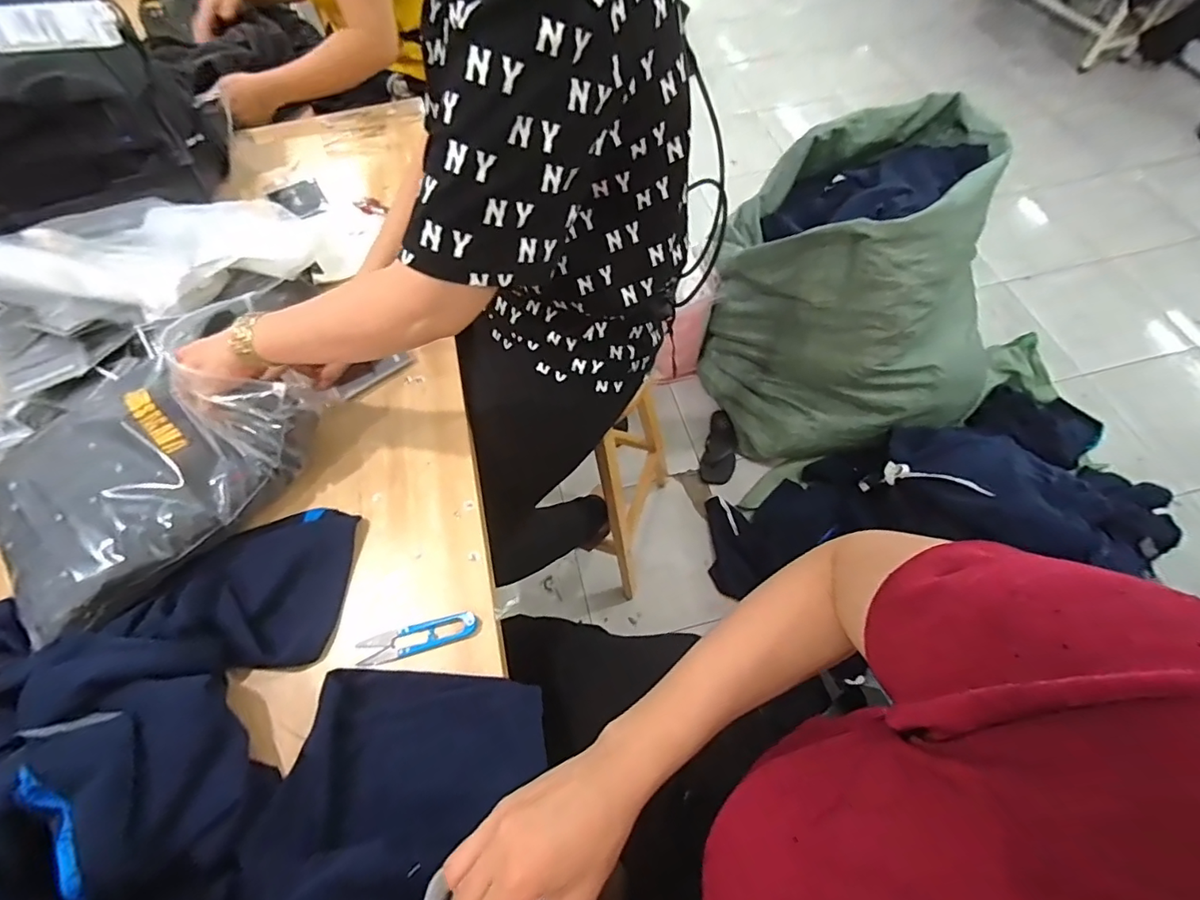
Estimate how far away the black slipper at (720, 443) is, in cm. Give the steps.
Edge pixels: (724, 410), (705, 484)
Real size across the view ≈ 21.0 cm
Size in pixels = √((724 - 705)² + (484 - 410)²) = 76 px
Focal length ≈ 520 px
Depth = focal length × real size / size in pixels = 520 × 21.0 / 76 = 143.7 cm
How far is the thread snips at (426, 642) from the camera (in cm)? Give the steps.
Edge pixels: (359, 660), (480, 628)
Real size across the view ≈ 12.3 cm
Size in pixels = √((480 - 359)² + (660 - 628)²) = 125 px
Depth = focal length × real size / size in pixels = 520 × 12.3 / 125 = 51.2 cm
